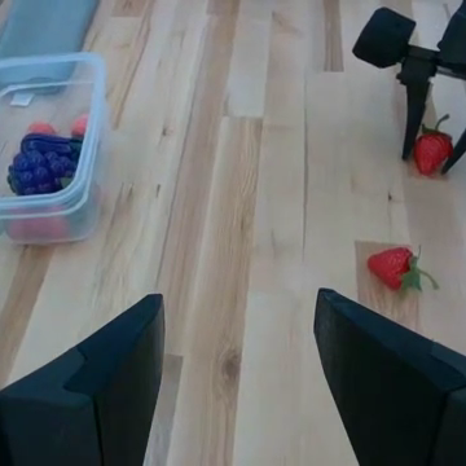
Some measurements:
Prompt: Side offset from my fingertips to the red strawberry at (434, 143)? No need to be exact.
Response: 20 centimetres right

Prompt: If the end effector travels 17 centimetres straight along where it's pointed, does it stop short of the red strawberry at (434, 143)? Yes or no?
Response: yes

